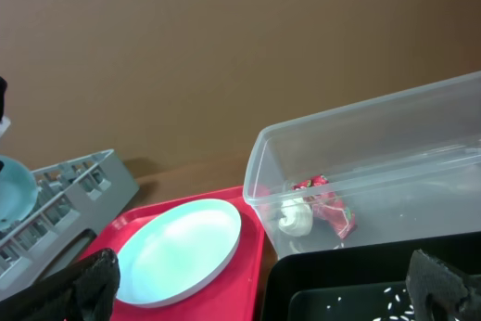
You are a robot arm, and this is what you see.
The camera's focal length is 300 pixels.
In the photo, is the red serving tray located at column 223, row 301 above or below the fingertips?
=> below
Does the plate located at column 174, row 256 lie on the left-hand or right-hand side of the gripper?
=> left
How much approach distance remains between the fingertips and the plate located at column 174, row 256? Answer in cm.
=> 23.8
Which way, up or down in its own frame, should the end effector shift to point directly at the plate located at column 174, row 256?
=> down
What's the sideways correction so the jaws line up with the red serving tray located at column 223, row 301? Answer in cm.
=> left by 4.2
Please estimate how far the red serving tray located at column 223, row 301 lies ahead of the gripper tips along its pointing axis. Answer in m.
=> 0.149
